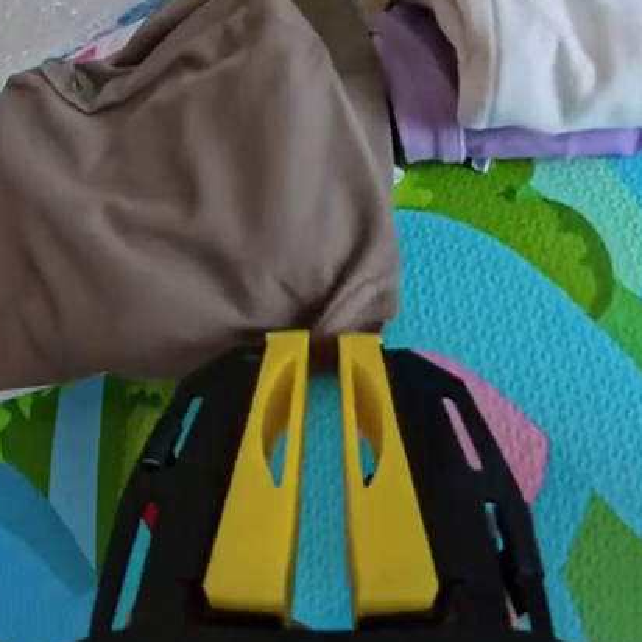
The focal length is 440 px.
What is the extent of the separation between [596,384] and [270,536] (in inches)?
5.76

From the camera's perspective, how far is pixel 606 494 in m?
0.139

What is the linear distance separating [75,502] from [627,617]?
269 millimetres

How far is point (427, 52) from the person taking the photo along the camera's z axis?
18.1 centimetres

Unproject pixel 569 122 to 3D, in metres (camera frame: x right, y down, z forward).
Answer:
(0.098, -0.079, 0.147)

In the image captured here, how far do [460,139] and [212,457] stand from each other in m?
0.168

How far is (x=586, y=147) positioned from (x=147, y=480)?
8.39 inches

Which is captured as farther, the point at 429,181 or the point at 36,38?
the point at 36,38

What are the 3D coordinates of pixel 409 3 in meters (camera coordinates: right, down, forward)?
(0.045, -0.165, 0.192)

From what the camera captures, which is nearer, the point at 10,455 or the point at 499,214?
the point at 499,214

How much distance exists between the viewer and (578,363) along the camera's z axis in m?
0.159

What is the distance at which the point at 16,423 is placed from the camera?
0.800 feet

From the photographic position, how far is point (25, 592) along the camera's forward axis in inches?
7.84

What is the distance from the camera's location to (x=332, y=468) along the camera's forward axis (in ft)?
0.574

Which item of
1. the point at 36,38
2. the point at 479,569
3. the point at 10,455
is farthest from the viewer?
the point at 36,38

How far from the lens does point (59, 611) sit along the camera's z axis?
7.46 inches

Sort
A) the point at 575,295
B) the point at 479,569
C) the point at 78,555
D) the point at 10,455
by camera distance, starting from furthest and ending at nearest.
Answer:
the point at 10,455
the point at 78,555
the point at 575,295
the point at 479,569

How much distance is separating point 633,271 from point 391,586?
17.3cm

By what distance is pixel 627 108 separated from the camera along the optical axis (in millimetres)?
134

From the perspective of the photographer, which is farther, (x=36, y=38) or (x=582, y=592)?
(x=36, y=38)

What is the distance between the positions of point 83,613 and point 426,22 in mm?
353

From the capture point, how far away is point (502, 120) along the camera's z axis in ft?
0.501

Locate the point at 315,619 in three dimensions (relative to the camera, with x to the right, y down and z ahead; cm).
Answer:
(-0.3, 12.1, 15.5)
